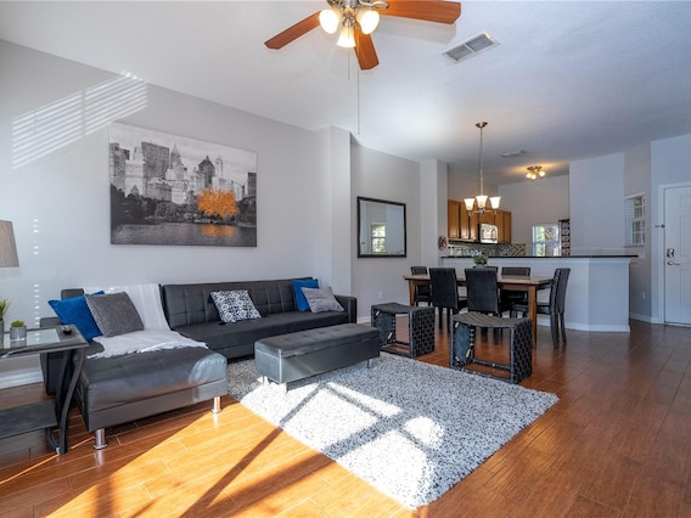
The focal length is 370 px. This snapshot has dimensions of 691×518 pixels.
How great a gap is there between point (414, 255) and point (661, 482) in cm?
557

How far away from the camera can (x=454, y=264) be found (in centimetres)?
708

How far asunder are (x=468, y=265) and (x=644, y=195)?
3.01 meters

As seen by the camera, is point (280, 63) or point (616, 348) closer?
point (280, 63)

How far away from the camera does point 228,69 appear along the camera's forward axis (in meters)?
3.65

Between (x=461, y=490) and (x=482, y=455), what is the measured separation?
0.35m

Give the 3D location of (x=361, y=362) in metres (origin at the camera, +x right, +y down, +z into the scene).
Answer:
(0.16, 1.03, 3.65)

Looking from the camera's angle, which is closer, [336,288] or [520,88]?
[520,88]

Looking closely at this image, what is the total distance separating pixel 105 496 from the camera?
5.53 ft

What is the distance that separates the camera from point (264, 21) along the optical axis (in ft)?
9.52

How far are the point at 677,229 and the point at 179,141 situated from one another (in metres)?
7.34

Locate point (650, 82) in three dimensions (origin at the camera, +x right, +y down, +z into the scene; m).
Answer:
(3.27, -1.91, 4.11)

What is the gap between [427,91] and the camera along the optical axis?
422cm

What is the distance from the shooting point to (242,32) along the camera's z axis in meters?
3.04

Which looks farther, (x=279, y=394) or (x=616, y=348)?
(x=616, y=348)

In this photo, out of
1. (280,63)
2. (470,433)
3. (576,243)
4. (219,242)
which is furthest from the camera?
(576,243)

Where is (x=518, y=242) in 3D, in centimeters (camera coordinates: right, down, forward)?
(427, -40, 931)

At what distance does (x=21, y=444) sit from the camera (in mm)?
2145

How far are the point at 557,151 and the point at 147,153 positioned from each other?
6495 mm

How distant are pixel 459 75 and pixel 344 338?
9.58 feet

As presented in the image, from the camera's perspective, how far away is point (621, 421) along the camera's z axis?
254 cm

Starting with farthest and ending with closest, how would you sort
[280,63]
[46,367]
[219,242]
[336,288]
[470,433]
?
[336,288] → [219,242] → [280,63] → [46,367] → [470,433]

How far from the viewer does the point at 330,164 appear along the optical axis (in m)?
5.37
